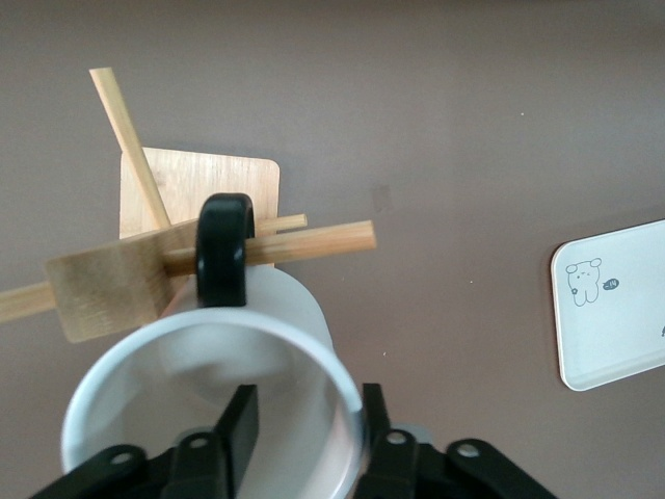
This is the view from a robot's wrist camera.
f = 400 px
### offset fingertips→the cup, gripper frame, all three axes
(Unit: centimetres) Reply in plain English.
Estimate: 6.6 centimetres to the left, 0.3 centimetres up and 1.4 centimetres forward.

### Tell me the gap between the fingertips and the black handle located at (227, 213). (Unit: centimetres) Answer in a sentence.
I'd put it at 8.7 centimetres.

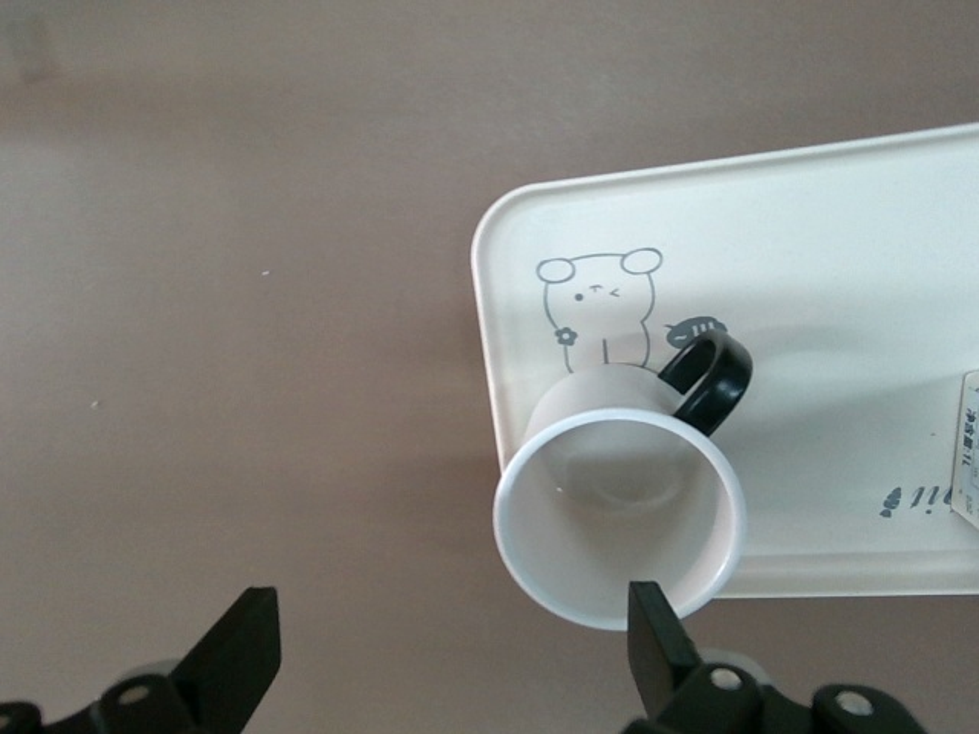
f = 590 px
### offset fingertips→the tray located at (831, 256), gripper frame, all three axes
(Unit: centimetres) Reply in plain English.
Estimate: 16.4 centimetres to the right, 10.6 centimetres up and 11.4 centimetres forward.

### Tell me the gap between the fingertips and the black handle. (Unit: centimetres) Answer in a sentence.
I'd put it at 13.3 centimetres.

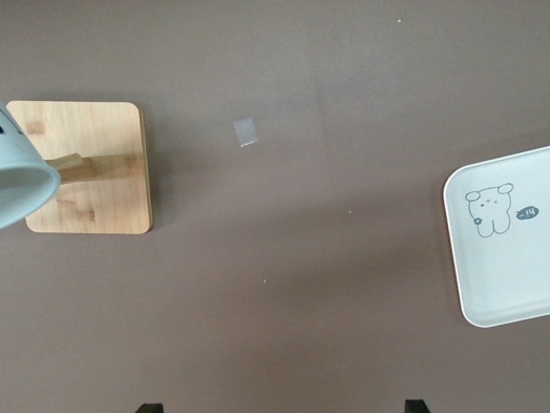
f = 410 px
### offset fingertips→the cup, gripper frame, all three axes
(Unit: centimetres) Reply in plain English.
Estimate: 20.0 centimetres to the left, 10.5 centimetres up and 12.9 centimetres forward.

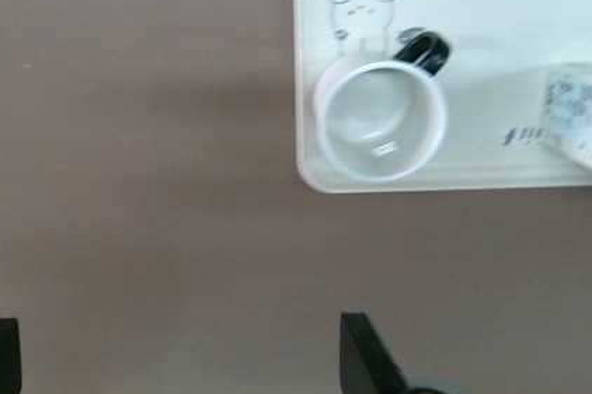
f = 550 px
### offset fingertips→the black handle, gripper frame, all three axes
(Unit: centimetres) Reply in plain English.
Estimate: 18.1 centimetres to the right, 9.7 centimetres up and 29.0 centimetres forward.

